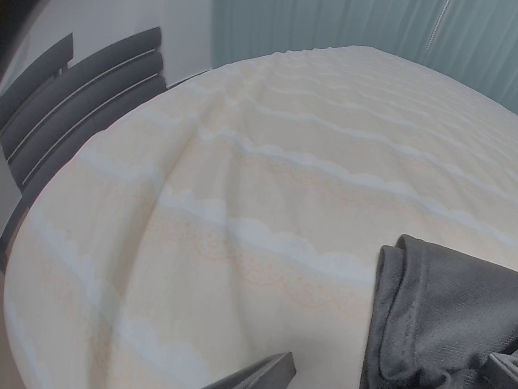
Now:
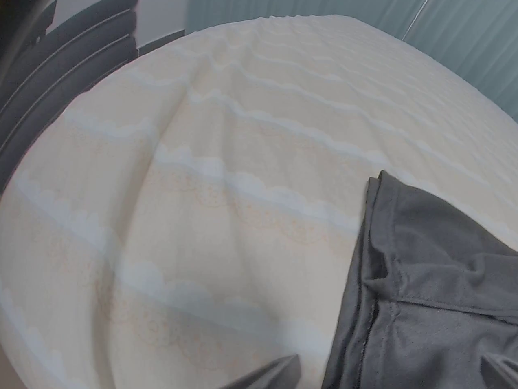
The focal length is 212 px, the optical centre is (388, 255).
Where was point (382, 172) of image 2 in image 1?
moved
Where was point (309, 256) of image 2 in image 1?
[318, 319]
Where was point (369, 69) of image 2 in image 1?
[389, 93]
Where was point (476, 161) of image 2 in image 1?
[512, 181]
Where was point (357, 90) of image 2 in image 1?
[377, 115]
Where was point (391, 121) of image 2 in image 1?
[415, 145]
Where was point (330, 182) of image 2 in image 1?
[346, 223]
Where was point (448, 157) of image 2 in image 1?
[482, 180]
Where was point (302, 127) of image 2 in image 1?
[316, 160]
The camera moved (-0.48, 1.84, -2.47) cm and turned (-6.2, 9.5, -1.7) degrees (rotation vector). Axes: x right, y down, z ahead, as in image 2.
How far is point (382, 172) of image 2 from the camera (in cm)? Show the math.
In image 1: it moved, so can't triangulate
Depth by eye ≈ 16.8 cm
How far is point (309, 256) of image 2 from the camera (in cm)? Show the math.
In image 1: (318, 319)
Lens distortion: small
Corrected for the turn = (318, 319) rotated by (6.2, -9.5, 1.7) degrees = (277, 296)
Parallax in y = 296 − 256 = 40 px
Pixels from centre = 296 − 255 = 41 px
Depth = (focal length × move down − pixels from centre × move ahead) ÷ parallax = (212 × 1.84 − 41 × (-2.47)) ÷ 40 = (390.08 − (-101.27)) ÷ 40 = 491.35 ÷ 40 = 12.3 cm
